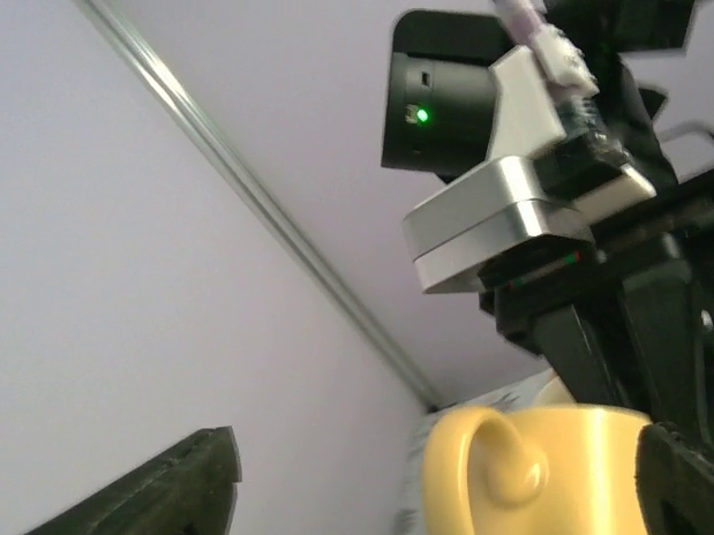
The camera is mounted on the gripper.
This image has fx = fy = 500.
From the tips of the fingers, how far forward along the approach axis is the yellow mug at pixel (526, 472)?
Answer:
3.0 centimeters
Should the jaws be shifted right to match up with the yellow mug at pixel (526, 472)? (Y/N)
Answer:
Y
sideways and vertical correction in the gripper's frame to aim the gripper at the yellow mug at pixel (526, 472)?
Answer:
right 2.6 centimeters and down 3.6 centimeters
